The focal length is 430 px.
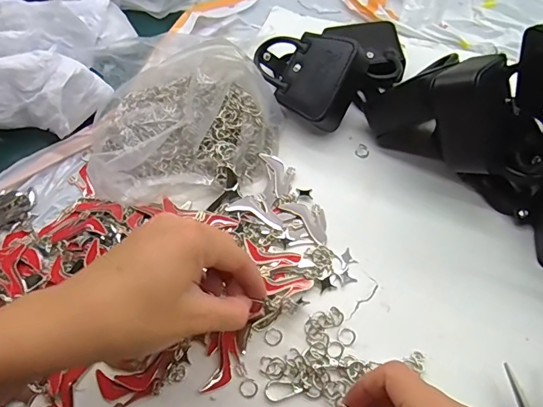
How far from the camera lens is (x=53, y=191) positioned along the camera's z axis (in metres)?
0.383

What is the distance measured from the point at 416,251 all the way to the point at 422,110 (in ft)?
0.360

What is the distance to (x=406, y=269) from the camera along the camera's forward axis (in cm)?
33.9

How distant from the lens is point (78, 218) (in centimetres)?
36.0

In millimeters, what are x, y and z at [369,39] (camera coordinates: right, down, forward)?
(98, -165, 435)

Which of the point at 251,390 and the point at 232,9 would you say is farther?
the point at 232,9

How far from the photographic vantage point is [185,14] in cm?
48.1

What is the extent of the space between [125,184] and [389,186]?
8.71 inches

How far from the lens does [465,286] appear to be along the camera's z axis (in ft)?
1.095

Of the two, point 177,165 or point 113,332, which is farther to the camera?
point 177,165

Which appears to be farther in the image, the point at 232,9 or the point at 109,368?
the point at 232,9

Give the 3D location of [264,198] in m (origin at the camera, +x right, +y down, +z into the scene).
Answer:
(-0.006, -0.004, 0.365)

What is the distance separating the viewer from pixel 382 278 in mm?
335

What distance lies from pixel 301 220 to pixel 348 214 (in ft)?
0.135

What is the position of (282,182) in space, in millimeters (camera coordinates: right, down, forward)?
(9, -18, 375)

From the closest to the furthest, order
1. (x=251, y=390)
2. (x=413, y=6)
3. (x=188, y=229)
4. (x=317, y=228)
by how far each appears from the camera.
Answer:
1. (x=188, y=229)
2. (x=251, y=390)
3. (x=317, y=228)
4. (x=413, y=6)

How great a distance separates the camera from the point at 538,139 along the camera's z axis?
0.325 metres

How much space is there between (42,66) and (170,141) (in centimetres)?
14.4

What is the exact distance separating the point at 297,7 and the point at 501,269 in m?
0.367

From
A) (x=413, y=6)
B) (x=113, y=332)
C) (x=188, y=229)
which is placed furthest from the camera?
(x=413, y=6)

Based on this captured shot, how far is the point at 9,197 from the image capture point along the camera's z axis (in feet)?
1.237

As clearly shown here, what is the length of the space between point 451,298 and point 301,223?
128 millimetres

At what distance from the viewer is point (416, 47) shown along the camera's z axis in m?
0.477
